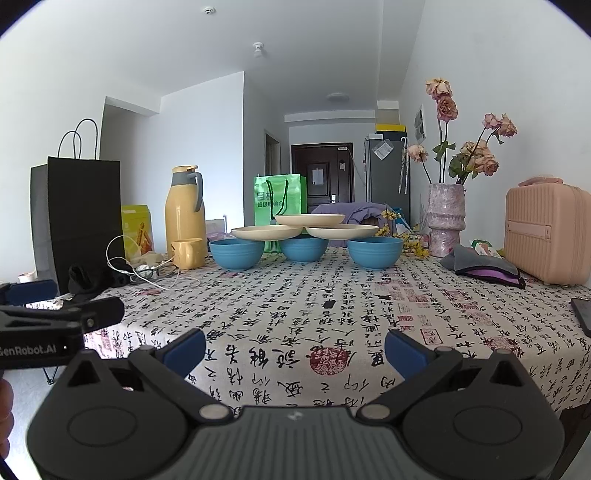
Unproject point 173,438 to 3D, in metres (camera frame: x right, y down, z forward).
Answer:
(-0.025, 0.035, 0.044)

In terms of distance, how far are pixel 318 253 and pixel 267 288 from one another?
253 millimetres

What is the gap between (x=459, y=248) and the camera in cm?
58.1

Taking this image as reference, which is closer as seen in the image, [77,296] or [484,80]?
[77,296]

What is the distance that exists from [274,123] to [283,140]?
1.831 feet

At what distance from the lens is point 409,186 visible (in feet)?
10.055

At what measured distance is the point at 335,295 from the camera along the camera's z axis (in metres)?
0.472

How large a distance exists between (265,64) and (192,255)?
3072 millimetres

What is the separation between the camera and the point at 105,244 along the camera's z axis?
1.898 ft

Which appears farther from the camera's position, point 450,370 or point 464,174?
point 464,174

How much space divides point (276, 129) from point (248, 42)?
2059 mm

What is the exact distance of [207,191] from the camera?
315.8 centimetres

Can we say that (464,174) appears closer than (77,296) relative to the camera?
No

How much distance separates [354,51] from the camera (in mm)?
2246

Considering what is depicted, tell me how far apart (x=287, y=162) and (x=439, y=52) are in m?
3.832

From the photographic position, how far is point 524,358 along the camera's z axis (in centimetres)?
21.7

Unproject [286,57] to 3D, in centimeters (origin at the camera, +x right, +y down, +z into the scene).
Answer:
(-12.0, -237.9, 244.8)

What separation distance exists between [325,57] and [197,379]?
333.4cm

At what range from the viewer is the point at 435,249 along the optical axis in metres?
0.804

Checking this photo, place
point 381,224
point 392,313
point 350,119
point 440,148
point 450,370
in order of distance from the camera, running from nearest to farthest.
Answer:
point 450,370 < point 392,313 < point 440,148 < point 381,224 < point 350,119

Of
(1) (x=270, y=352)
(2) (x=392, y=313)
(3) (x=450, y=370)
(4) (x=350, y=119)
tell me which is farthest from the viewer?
(4) (x=350, y=119)

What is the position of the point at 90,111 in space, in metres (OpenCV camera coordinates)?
(-2.238, -1.691, 1.983)

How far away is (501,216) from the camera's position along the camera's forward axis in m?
0.919
